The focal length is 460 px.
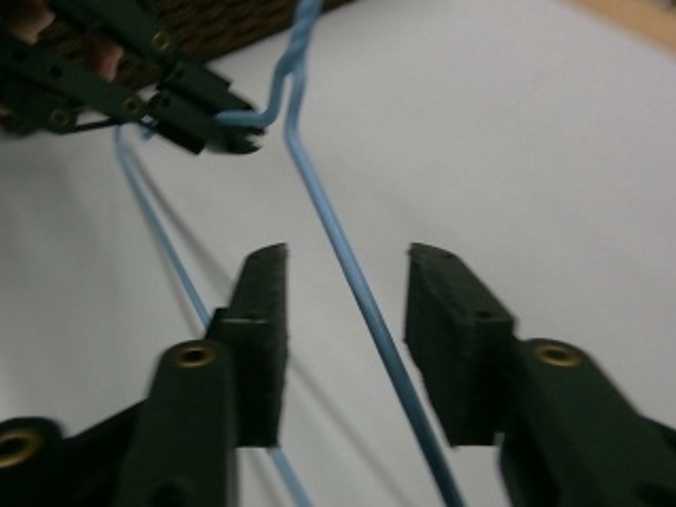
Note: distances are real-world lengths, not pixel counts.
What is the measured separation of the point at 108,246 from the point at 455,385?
0.238 meters

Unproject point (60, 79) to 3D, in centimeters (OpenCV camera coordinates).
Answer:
(-9.0, -5.6, 14.2)

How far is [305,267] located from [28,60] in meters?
0.155

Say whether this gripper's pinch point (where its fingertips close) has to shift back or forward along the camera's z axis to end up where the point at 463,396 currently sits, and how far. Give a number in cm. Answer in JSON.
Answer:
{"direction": "back", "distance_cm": 3.5}

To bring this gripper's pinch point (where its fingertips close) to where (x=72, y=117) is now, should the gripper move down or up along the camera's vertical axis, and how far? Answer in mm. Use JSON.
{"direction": "up", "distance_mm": 52}

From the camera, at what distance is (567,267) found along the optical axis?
0.828 ft

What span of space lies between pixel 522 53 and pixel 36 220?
0.361m

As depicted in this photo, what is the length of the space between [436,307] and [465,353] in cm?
1.3

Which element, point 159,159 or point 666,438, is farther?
point 159,159

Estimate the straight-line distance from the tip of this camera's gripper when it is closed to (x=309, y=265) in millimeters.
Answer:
141

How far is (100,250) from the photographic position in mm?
257

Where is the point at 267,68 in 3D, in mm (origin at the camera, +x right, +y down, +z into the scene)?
(-55, -142, 349)

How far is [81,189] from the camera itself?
0.283 meters

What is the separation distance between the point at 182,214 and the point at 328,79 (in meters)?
0.154

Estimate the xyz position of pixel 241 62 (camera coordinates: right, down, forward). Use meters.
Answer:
(-0.075, -0.149, 0.353)

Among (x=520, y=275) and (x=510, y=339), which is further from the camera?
(x=520, y=275)

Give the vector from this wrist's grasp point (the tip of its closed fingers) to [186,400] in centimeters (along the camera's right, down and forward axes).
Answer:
(-2.2, 1.3, -5.3)

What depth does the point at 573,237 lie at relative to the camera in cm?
26.3

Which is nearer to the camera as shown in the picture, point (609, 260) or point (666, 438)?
point (666, 438)

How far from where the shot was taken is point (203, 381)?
63 millimetres

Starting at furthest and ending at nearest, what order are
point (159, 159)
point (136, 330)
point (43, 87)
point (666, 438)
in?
point (159, 159), point (136, 330), point (43, 87), point (666, 438)

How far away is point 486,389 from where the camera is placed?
0.077 meters

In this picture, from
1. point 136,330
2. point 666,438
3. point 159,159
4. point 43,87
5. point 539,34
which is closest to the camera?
point 666,438

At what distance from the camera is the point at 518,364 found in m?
0.070

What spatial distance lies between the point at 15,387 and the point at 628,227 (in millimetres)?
334

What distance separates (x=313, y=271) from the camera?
0.250 m

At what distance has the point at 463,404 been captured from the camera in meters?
0.078
